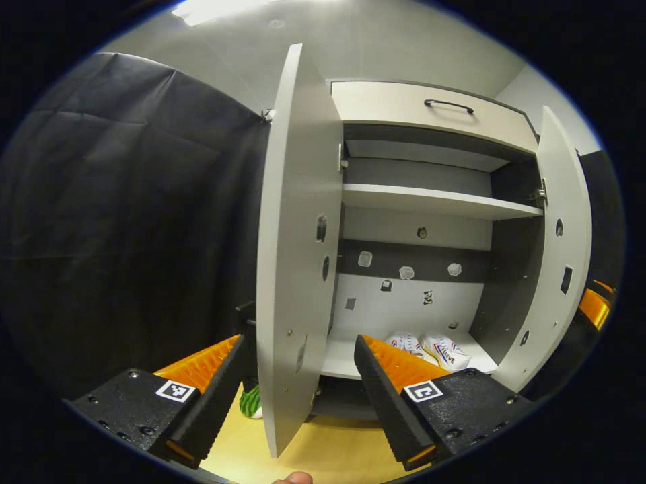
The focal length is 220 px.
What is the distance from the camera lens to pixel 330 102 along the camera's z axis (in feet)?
0.861

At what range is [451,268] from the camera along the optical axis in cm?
60.3

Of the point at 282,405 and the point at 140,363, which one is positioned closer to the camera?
the point at 282,405

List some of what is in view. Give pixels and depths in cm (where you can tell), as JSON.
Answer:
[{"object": "shoe cabinet", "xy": [437, 202], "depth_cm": 42.3}, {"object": "black handle", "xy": [449, 105]}, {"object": "wooden floor", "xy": [336, 450]}]

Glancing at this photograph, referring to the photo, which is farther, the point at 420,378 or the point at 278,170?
the point at 278,170

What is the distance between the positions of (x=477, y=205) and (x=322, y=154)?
0.368m

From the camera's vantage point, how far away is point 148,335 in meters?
0.453

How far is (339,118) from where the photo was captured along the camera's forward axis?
1.120 feet

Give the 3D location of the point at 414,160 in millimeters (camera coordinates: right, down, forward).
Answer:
(298, -291, 599)

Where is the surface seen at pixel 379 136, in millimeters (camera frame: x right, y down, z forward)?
(146, -293, 460)

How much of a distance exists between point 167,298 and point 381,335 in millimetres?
743

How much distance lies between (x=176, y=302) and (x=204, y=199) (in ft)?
1.460

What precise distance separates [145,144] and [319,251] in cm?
62.7

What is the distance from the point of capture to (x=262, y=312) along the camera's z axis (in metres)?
0.144

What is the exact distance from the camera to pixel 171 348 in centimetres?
53.7

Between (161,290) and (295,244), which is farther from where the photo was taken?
(161,290)

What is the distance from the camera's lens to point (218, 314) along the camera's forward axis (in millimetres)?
808

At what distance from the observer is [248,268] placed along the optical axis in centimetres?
99.7
